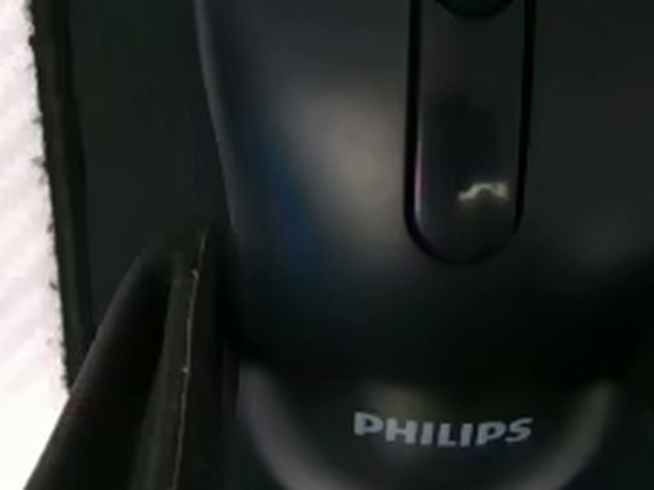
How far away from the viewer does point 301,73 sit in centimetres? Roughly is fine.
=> Approximately 9 cm
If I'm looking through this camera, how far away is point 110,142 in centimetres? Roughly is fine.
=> Approximately 13 cm
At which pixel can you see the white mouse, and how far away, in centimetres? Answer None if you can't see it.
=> None
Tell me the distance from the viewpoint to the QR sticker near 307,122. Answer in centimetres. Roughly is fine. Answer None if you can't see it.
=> None
